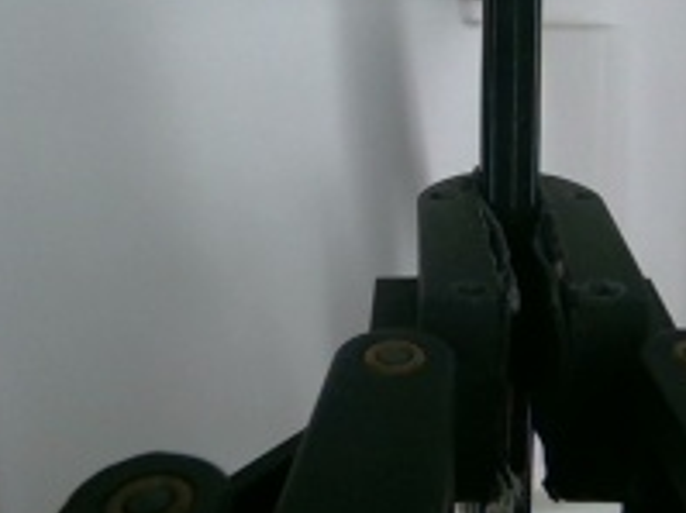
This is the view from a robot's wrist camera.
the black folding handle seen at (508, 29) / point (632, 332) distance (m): 0.04
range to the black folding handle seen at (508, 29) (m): 0.09
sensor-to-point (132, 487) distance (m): 0.06
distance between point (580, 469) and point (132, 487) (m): 0.05
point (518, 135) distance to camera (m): 0.10
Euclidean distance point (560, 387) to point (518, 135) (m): 0.03
